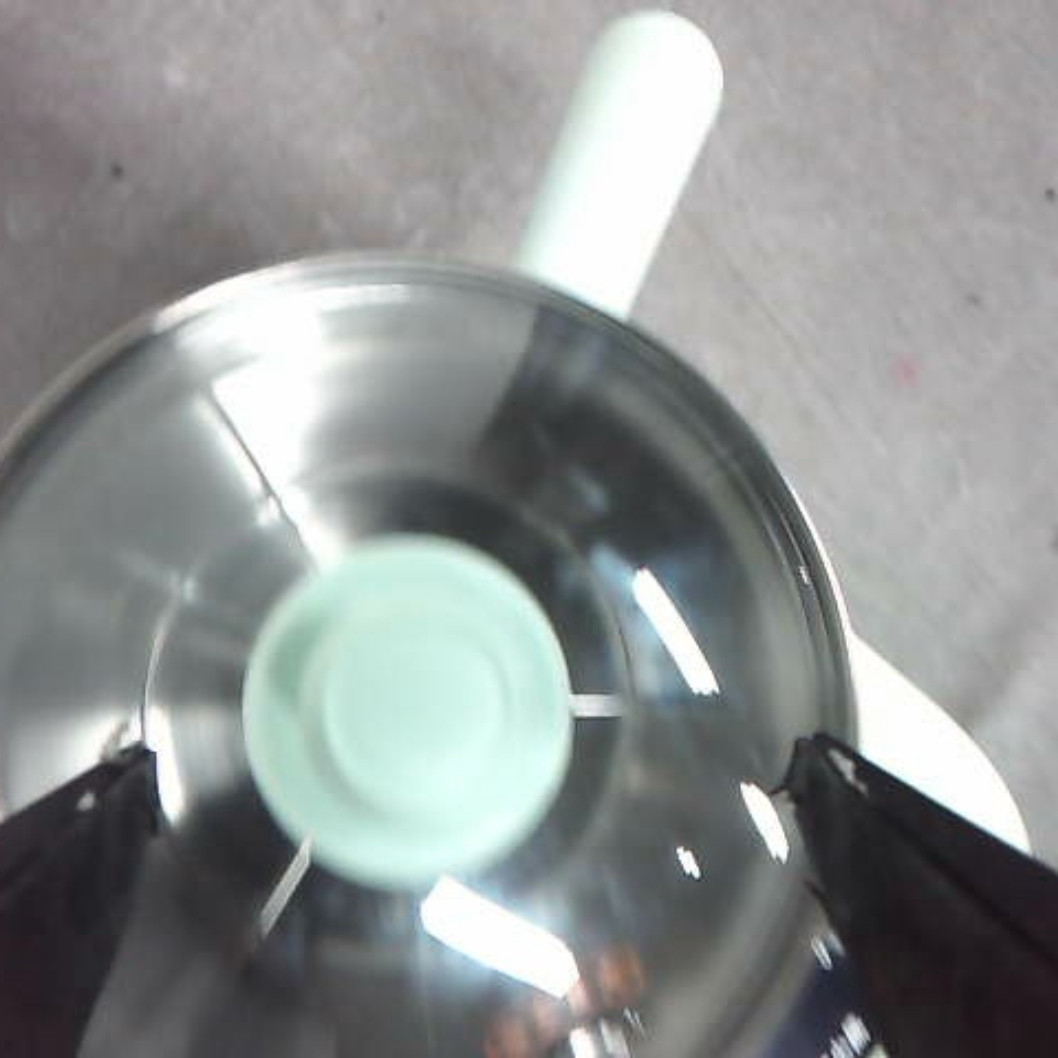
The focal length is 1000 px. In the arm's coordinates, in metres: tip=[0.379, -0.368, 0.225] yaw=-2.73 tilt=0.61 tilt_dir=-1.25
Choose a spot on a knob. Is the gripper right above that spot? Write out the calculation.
Knob: at (406, 710)
Where the gripper would land: (484, 771)
Offset right in the image ≈ -0.010 m
Offset up in the image ≈ 0.008 m
Image right, in the arm's axes = (cos(yaw), sin(yaw)) = (cos(-2.73), sin(-2.73)) = (-0.916, -0.400)
Image up, in the arm's axes = (-sin(yaw), cos(yaw)) = (0.400, -0.916)
Move = offset right × image right + offset up × image up = -0.010 × (-0.916, -0.400) + 0.008 × (0.400, -0.916) = (0.012, -0.003) m
Goal = tip + move = (0.379, -0.368) + (0.012, -0.003) = (0.391, -0.371) m
Distance to move = √(0.012² + (-0.003)²) = 0.012 m
Lined up (within 0.02 m)? 0.012 < 0.02, so yes
